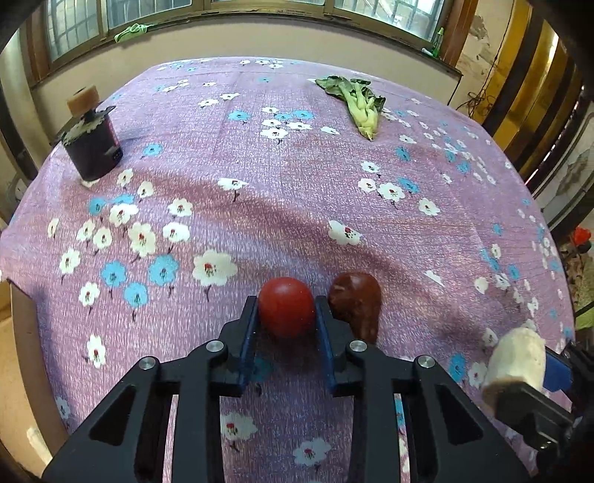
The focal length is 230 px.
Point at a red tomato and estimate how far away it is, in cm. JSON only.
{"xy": [285, 301], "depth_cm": 10.5}
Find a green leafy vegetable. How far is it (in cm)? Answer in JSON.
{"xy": [364, 104], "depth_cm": 24.3}
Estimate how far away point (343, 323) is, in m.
0.09
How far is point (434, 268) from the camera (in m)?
0.15
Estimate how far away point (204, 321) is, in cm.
12.0
